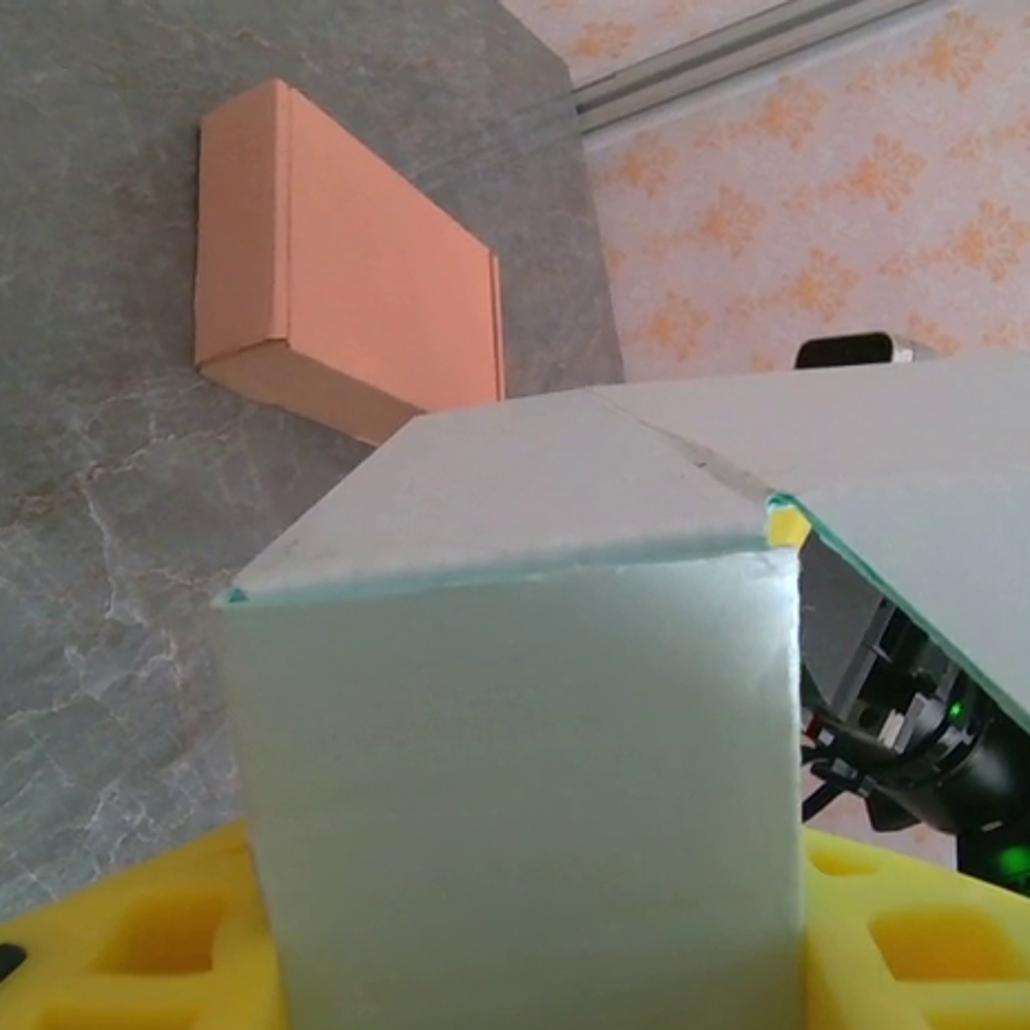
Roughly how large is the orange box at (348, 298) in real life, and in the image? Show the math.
Actual span ≈ 11.9 cm
Opposite edges: (348, 131), (348, 433)
Span in pixels = 433 - 131 = 302 px
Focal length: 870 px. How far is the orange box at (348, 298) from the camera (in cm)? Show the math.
Distance = focal length * actual span / span in pixels = 870 * 11.9 / 302 = 34.3 cm
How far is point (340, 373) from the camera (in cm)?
31.9
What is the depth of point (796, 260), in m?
0.695
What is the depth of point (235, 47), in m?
0.354
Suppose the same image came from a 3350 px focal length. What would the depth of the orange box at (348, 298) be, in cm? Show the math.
Distance = focal length * actual span / span in pixels = 3350 * 11.9 / 302 = 132.0 cm
